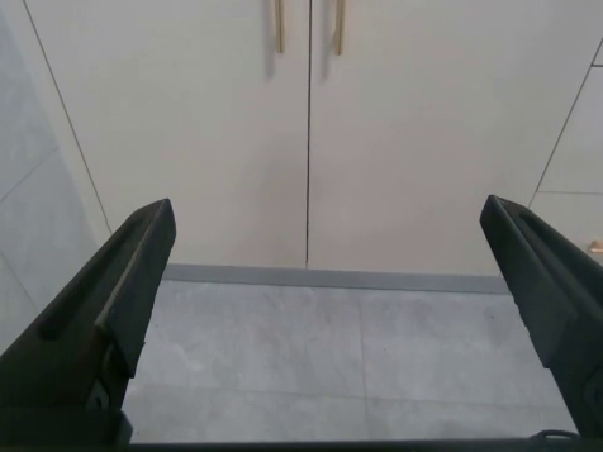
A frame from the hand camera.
If you measured from the camera, would the grey floor @ x=314, y=352 or the two-door cabinet @ x=308, y=137 be closer?
two-door cabinet

Figure out whether pixel x=95, y=39 or pixel x=251, y=165 is nearer the camera.
pixel x=95, y=39

How far is pixel x=288, y=228 from where the picture was taken? Report lengths in inches.
34

